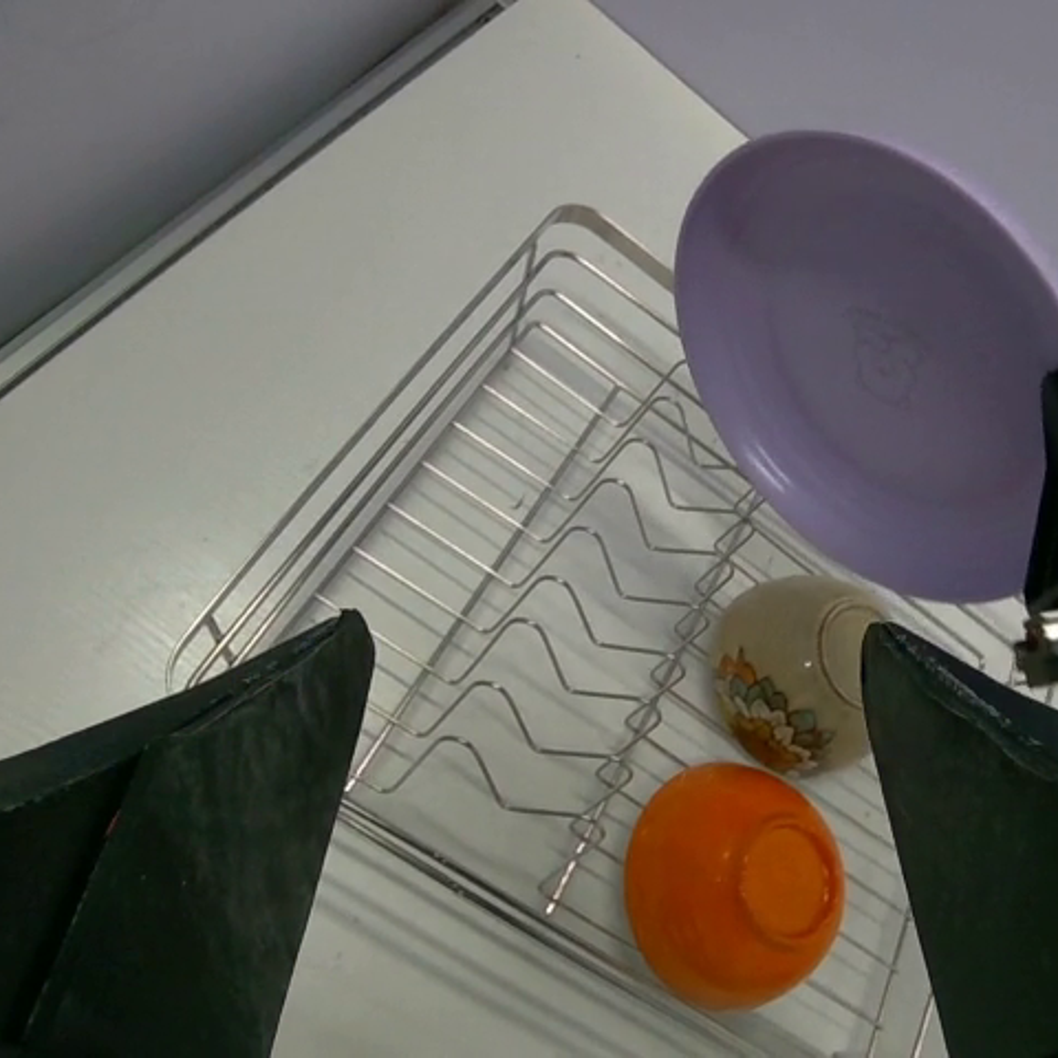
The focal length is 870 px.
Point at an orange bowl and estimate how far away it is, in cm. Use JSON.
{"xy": [735, 891], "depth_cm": 38.1}
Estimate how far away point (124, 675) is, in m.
0.381
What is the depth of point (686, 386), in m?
0.570
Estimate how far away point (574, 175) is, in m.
0.595
